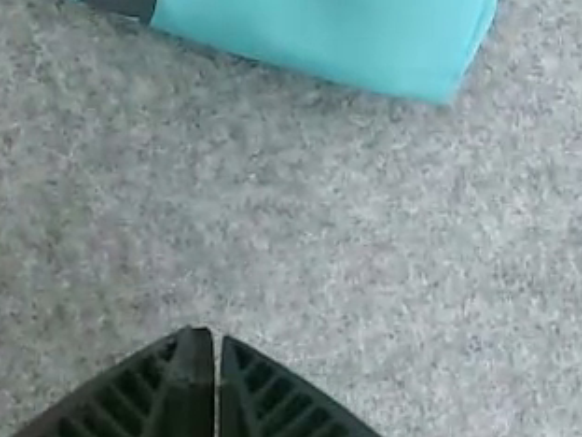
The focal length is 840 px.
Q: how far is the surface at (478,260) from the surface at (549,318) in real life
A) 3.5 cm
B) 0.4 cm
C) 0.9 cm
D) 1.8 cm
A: A)
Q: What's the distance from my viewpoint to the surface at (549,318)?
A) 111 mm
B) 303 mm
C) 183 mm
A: B)
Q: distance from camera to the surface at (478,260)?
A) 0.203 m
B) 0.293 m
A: B)
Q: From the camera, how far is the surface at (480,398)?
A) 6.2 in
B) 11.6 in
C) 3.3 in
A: B)
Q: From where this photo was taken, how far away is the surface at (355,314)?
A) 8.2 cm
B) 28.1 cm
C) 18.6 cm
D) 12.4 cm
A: B)
